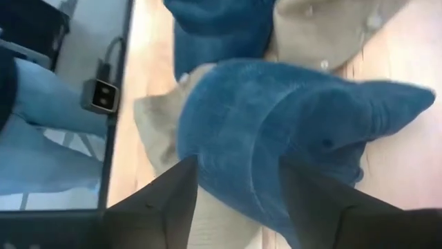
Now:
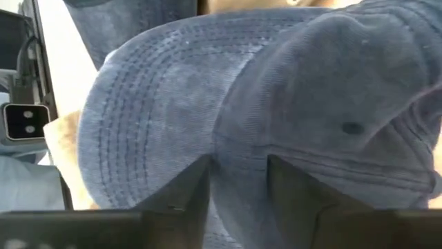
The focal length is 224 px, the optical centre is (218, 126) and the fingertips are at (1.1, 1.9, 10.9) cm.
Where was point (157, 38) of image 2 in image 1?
[241, 65]
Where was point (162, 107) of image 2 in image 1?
[238, 101]
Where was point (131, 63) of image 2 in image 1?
[225, 74]
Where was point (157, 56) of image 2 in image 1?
[240, 74]
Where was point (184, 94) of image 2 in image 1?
[253, 97]
